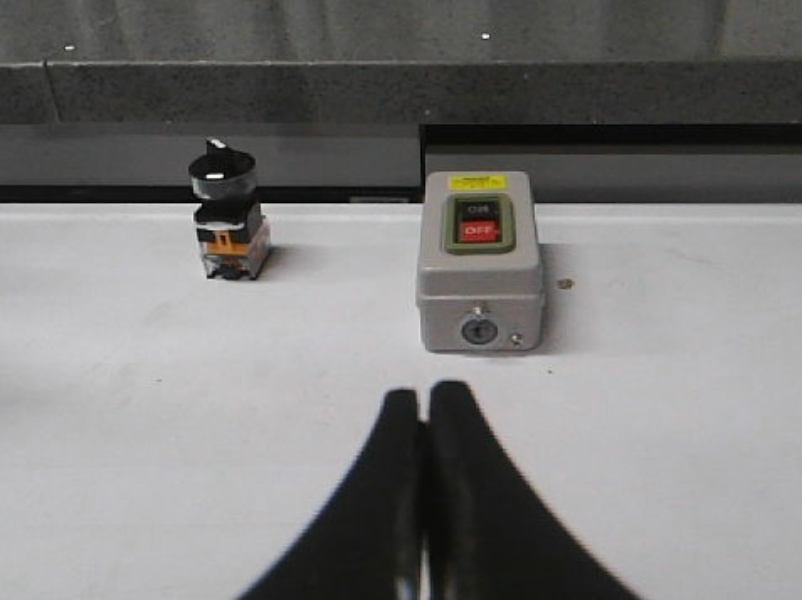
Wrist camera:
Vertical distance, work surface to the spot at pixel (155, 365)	0 millimetres.
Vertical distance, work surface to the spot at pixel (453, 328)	16 millimetres.
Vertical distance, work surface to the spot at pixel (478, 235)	51 millimetres.
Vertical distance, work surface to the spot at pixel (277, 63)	95 millimetres.
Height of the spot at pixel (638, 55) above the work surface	95 millimetres.
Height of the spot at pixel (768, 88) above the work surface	79 millimetres.
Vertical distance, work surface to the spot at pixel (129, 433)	0 millimetres.
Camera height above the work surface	249 millimetres.
